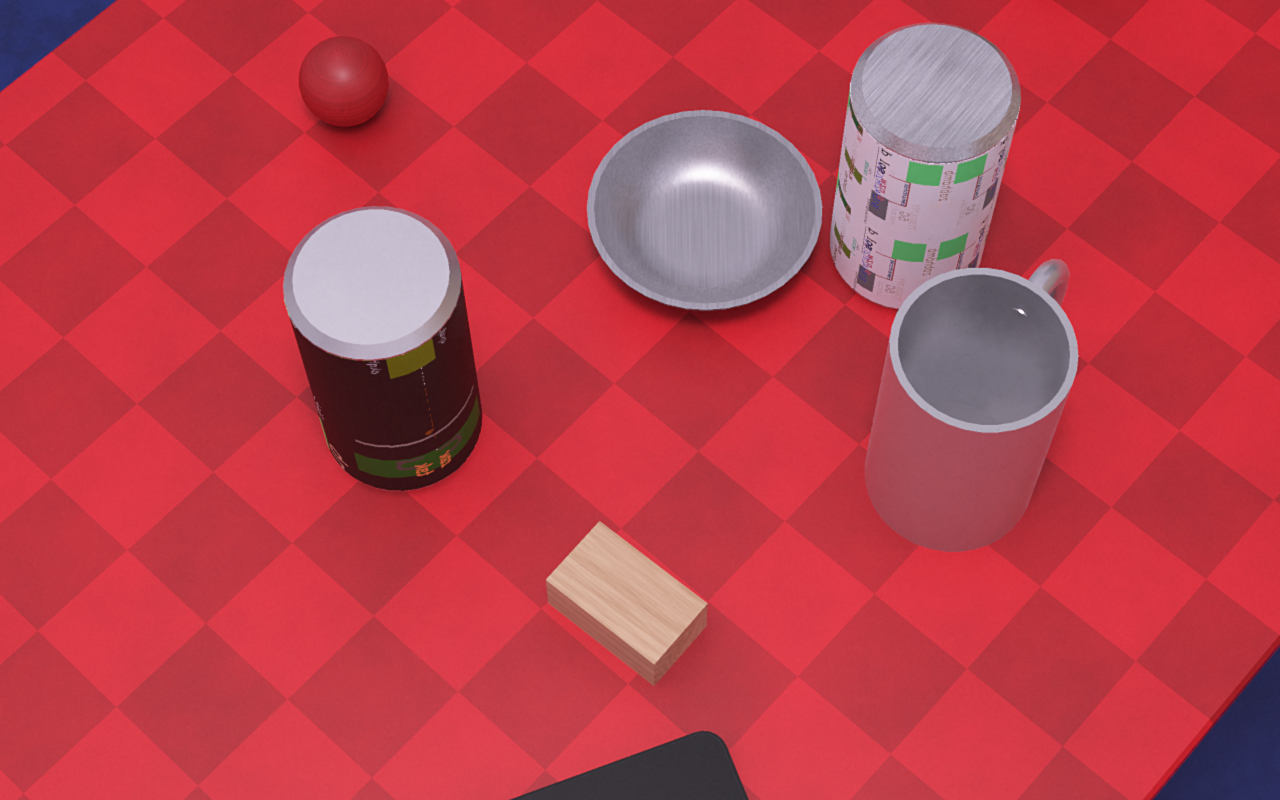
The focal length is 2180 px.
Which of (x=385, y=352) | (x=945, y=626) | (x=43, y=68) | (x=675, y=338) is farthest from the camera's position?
(x=43, y=68)

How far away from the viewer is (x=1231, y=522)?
35.13 inches

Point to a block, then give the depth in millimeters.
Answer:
(626, 603), 851 millimeters

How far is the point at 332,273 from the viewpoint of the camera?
80.7cm

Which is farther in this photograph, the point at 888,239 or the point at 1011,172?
the point at 1011,172

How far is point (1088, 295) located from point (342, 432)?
326 millimetres

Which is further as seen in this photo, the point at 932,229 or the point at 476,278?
the point at 476,278

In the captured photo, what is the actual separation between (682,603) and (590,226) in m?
0.176

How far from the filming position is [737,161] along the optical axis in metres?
0.962

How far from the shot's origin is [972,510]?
0.851 meters

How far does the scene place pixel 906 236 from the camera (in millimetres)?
882

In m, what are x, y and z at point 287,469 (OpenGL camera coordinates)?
(-0.146, -0.029, -0.906)

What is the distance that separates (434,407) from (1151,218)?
336 mm

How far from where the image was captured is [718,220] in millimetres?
955

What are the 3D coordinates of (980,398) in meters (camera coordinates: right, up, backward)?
(0.141, 0.001, -0.904)

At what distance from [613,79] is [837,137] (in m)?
0.106

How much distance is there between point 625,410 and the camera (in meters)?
0.917

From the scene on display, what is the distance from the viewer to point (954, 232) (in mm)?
882
